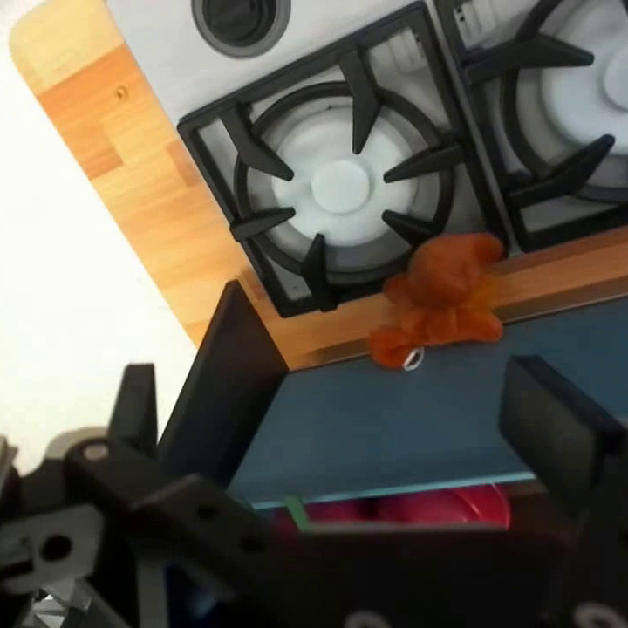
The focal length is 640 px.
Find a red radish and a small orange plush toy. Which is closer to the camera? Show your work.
Red radish: at (437, 506), depth ≈ 27.7 cm
Small orange plush toy: at (440, 300), depth ≈ 31.0 cm
Comparison: 27.7 < 31.0
Closer: red radish
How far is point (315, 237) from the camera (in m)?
0.356
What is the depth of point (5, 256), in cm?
125.8
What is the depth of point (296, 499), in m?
0.298
